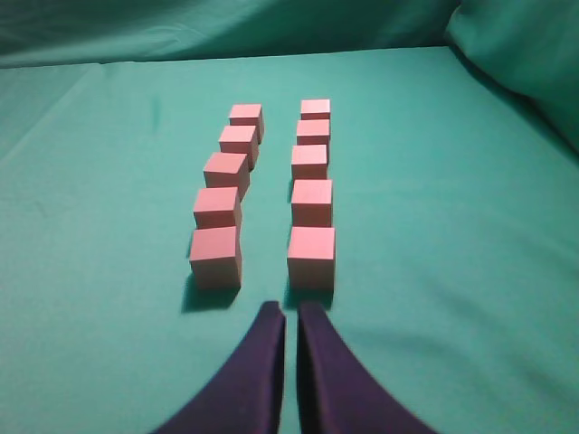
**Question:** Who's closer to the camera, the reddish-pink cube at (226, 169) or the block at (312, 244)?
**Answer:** The block.

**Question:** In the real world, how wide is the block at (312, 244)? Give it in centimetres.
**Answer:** 3.0 centimeters.

